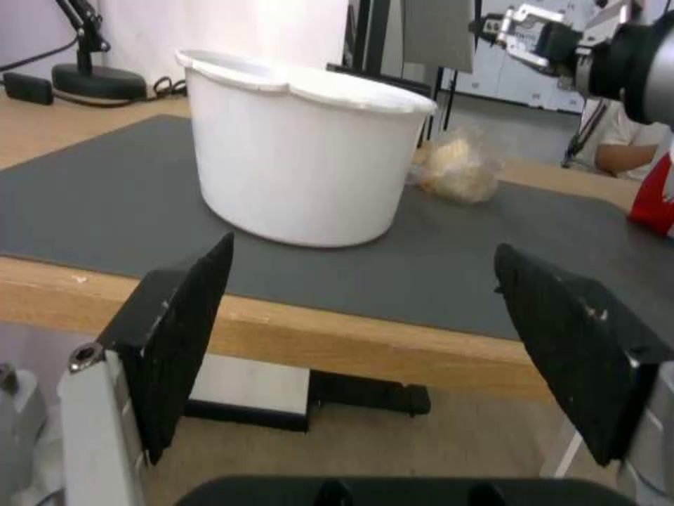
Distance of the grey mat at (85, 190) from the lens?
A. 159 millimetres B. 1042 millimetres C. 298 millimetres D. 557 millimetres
C. 298 millimetres
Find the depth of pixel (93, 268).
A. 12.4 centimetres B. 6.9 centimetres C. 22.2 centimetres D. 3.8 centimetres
C. 22.2 centimetres
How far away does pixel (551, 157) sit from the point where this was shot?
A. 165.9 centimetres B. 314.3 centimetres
B. 314.3 centimetres
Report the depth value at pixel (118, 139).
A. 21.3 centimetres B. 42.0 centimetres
B. 42.0 centimetres
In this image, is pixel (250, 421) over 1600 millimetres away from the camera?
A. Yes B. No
B. No
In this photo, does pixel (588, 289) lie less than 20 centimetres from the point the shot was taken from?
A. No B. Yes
B. Yes
